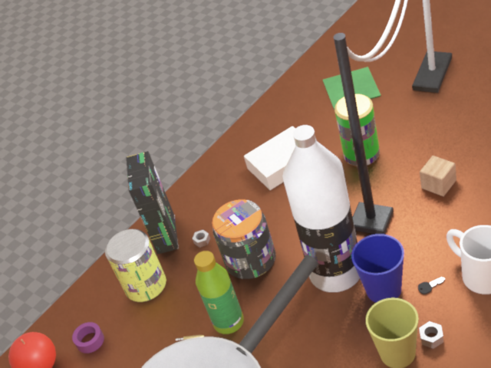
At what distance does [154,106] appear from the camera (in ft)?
11.009

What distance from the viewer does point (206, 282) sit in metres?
1.336

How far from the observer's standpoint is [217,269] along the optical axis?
1.337 meters

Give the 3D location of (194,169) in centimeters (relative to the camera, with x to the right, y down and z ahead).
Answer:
(-9.7, -2.7, 170.2)

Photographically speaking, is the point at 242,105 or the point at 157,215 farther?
the point at 242,105

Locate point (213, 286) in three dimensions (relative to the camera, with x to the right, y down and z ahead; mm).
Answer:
(-48, 154, 1338)

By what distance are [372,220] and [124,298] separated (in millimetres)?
440

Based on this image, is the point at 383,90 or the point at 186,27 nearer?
the point at 383,90

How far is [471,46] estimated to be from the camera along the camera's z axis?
5.829 ft

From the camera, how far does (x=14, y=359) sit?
140.0 centimetres

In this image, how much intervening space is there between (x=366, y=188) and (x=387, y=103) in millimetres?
321

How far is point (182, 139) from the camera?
10.474 feet

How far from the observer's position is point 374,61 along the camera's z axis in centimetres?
180.9

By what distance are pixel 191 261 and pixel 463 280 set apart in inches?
18.10

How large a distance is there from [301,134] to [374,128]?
35.5 cm

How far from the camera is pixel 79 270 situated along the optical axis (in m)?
2.856
